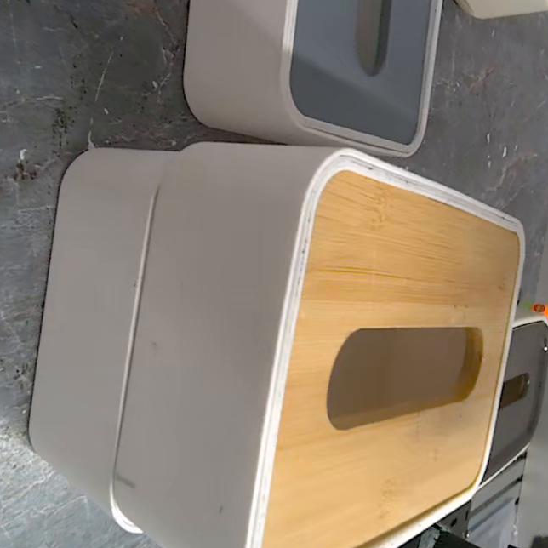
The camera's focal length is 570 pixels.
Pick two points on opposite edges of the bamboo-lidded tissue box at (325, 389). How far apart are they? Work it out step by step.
Actual size ≈ 20.0 cm
Edges: (41, 344), (494, 417)
Apparent size = √((494 − 41)² + (417 − 344)²) = 459 px
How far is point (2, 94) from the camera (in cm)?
19.8
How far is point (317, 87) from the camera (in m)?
0.232
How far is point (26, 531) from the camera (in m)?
0.228
